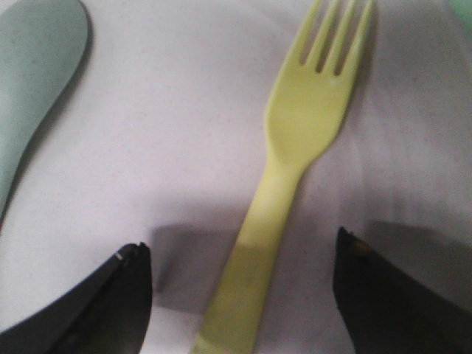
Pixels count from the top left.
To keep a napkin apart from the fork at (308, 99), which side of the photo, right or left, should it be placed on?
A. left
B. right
A

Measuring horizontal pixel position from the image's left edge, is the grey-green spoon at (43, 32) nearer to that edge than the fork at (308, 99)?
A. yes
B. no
A

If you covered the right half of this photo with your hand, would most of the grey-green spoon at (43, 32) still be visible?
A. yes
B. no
A

